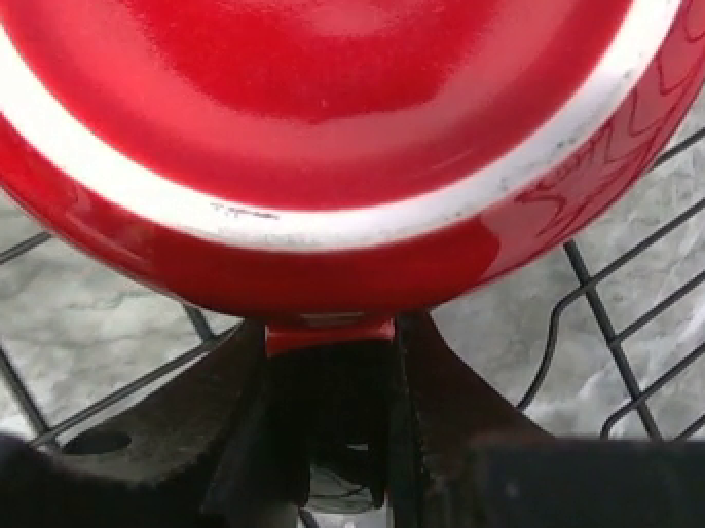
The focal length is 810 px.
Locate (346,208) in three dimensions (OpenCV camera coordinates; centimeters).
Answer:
(-0.1, -0.5, 7.3)

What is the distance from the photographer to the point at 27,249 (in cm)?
17.9

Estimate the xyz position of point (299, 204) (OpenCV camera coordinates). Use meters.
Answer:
(-0.005, -0.005, 0.073)

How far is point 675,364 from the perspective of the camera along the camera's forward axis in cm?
22.0

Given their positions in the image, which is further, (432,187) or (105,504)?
(432,187)

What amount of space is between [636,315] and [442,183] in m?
0.16

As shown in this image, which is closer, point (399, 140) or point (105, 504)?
point (105, 504)

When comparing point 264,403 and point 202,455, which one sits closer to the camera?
point 202,455

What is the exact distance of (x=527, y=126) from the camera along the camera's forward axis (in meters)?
0.07

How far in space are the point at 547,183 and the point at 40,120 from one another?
4.6 centimetres

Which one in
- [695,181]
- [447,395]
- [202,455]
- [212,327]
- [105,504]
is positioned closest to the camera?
[105,504]

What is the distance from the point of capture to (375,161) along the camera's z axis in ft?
0.25

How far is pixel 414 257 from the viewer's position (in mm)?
75

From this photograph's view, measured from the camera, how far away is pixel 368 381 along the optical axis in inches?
4.14

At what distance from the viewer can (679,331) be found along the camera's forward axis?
22.0 cm

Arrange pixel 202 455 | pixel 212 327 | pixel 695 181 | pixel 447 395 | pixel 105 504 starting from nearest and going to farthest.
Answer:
pixel 105 504, pixel 202 455, pixel 447 395, pixel 212 327, pixel 695 181

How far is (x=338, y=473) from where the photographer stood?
4.48 inches

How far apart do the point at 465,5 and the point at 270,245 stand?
0.03m

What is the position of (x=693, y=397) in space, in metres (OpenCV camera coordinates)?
(0.094, 0.037, 0.223)

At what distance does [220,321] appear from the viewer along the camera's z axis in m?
0.19

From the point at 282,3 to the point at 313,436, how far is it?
0.06 meters

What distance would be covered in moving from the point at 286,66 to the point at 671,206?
16.8cm

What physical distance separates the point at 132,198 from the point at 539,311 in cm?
15.0
